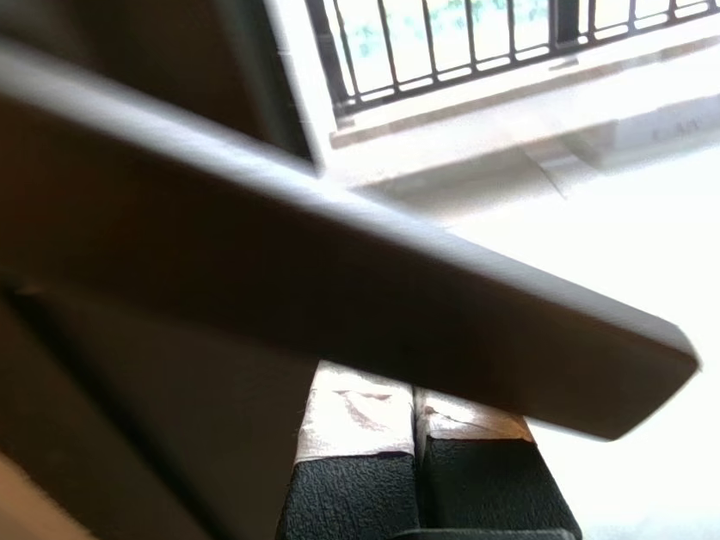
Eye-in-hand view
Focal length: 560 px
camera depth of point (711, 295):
131.8 cm
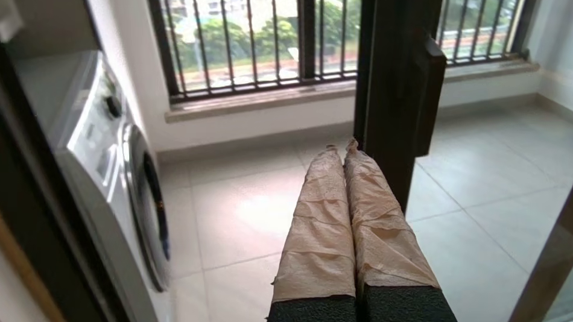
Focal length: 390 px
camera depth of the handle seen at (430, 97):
45.1 cm
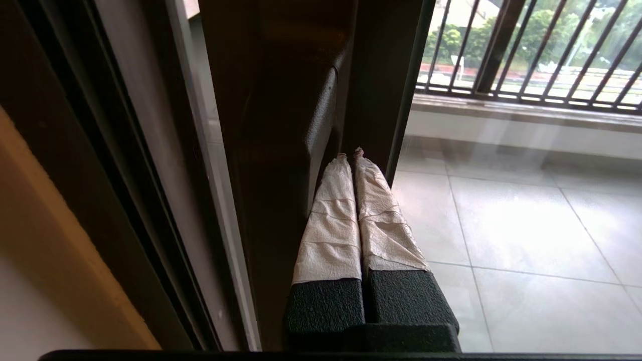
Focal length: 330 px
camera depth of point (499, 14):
155.7 cm
